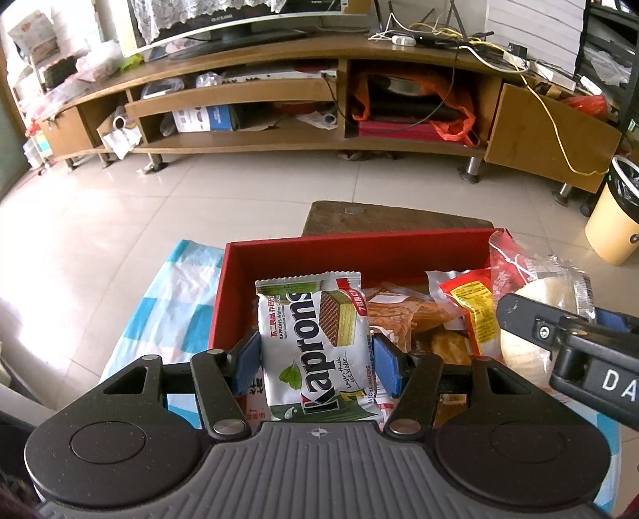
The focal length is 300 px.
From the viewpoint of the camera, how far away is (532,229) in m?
0.704

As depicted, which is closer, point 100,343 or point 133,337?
point 133,337

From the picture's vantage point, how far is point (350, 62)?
1.998 ft

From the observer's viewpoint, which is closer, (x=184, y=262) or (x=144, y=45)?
(x=184, y=262)

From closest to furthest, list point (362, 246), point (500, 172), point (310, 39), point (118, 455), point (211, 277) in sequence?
point (118, 455) → point (362, 246) → point (211, 277) → point (310, 39) → point (500, 172)

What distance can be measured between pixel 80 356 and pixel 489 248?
0.833 m

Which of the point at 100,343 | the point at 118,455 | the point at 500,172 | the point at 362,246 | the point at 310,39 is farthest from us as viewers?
the point at 500,172

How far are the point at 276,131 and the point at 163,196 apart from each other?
1.376 ft

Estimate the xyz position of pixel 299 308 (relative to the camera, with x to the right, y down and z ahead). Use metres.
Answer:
(-0.010, 0.018, 0.145)

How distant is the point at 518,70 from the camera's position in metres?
0.497

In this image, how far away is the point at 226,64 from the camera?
60.6 cm

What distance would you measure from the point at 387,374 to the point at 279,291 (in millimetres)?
68

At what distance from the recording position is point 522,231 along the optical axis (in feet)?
2.296

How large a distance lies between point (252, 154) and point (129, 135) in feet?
1.606

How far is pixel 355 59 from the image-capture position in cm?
63.7

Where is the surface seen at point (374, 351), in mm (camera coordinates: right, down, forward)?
(25, 37, 132)

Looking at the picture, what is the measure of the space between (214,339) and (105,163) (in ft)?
4.506

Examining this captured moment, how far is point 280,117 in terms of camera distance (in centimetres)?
86.8

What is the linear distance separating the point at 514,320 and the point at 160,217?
3.000 feet

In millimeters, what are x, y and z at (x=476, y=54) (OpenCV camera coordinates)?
(371, -512, 499)

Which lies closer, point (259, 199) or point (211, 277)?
point (211, 277)

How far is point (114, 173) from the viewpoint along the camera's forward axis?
101.9 centimetres

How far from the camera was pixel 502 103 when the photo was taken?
21.43 inches
